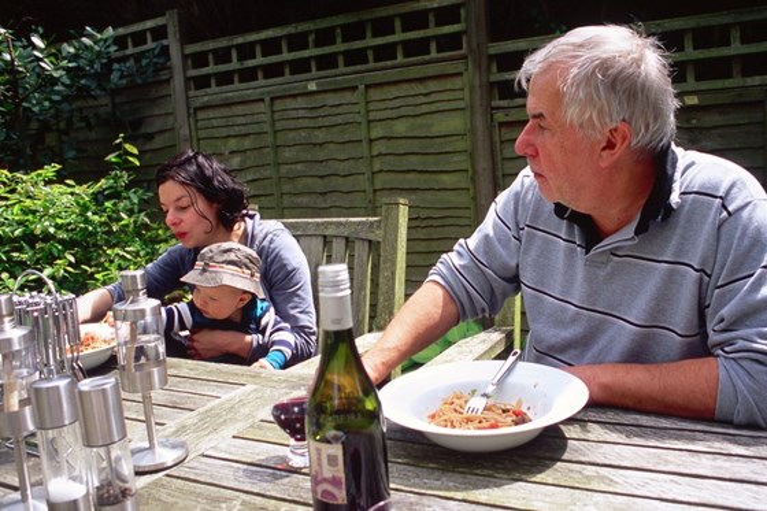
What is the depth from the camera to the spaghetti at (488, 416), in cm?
120.4
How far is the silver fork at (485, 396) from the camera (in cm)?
129.8
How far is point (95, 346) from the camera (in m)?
1.827
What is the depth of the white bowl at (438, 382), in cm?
127.7
